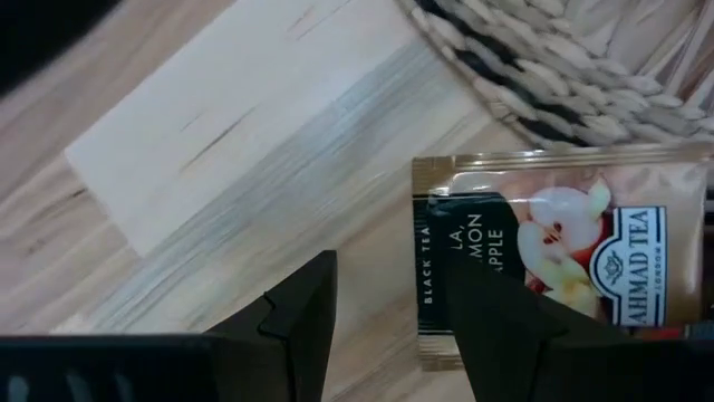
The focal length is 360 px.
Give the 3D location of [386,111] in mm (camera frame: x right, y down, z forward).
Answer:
(8, -28, 107)

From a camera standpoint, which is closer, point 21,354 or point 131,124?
point 21,354

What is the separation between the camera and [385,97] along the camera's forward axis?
0.352ft

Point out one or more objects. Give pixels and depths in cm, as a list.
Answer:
- tea sachet (558,262): 10.2 cm
- woven mat (558,56): 10.0 cm

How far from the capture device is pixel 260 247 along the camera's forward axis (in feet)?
0.366

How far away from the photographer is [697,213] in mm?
99

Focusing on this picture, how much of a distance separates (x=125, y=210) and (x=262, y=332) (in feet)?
0.265

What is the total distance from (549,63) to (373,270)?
7.8 centimetres

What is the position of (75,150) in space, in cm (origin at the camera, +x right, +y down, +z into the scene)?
(-9.0, -1.7, 11.3)

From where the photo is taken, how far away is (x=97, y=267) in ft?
0.376

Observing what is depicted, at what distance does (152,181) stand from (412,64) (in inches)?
3.45

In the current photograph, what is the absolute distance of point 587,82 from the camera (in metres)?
0.100

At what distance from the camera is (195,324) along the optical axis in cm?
11.4

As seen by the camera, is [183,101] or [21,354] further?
[183,101]

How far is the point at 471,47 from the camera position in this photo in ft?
0.338

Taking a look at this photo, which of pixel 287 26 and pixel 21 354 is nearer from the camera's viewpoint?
pixel 21 354

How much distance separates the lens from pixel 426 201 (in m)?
0.106

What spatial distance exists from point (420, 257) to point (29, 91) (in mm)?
133
